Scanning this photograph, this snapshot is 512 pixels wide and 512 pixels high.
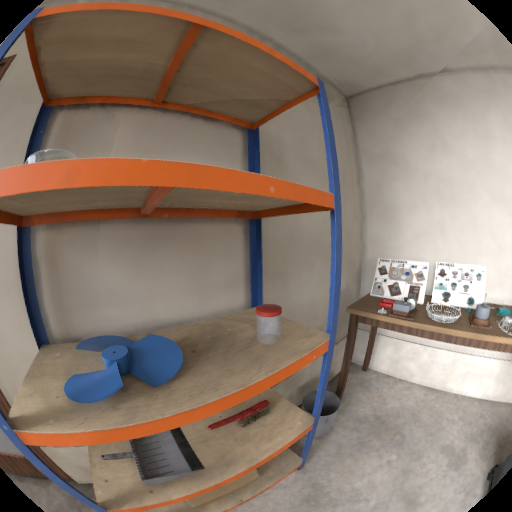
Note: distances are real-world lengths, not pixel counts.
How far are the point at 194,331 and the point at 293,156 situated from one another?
0.977m

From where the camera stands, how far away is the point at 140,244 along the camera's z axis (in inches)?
23.08

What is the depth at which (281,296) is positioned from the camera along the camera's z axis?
999 millimetres

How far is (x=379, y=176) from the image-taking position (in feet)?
4.538

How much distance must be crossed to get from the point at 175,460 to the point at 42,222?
0.881m

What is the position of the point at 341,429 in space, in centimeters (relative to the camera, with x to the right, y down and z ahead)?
(57.3, 116.2, 89.5)

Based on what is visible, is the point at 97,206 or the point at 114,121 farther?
the point at 114,121

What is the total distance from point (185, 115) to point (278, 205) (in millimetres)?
525

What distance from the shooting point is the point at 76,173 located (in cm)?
16.6

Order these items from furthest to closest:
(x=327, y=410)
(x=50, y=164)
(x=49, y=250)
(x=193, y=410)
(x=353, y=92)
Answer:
1. (x=353, y=92)
2. (x=327, y=410)
3. (x=49, y=250)
4. (x=193, y=410)
5. (x=50, y=164)

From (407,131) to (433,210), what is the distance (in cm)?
68.8

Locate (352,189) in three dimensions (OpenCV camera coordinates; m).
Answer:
(0.787, -0.542, 1.442)

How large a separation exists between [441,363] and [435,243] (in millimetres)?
985

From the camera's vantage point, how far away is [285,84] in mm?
501

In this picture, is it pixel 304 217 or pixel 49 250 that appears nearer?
pixel 49 250

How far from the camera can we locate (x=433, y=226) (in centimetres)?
107.1

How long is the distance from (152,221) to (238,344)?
482 mm

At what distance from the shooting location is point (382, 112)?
1.204 metres

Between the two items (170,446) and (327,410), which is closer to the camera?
(170,446)

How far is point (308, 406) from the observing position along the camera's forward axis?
1051 mm

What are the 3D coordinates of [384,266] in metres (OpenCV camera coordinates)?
(0.975, 0.080, 1.302)

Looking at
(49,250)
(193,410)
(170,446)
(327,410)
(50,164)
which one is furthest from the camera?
(327,410)

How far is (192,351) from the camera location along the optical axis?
49.3cm
